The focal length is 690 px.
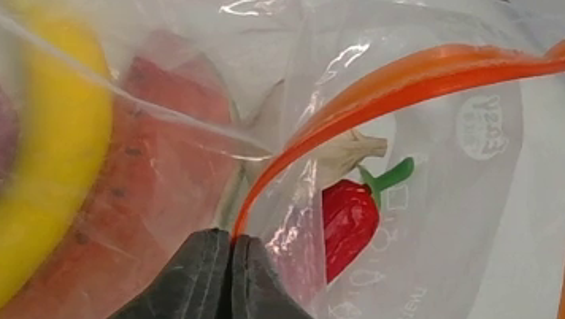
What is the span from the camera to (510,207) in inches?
16.64

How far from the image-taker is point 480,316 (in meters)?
0.393

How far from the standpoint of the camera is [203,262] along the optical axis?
122mm

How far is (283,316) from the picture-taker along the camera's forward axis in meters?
0.096

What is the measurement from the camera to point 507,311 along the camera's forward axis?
1.335 ft

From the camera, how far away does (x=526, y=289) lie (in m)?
0.421

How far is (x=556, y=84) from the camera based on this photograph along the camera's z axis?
0.472 meters
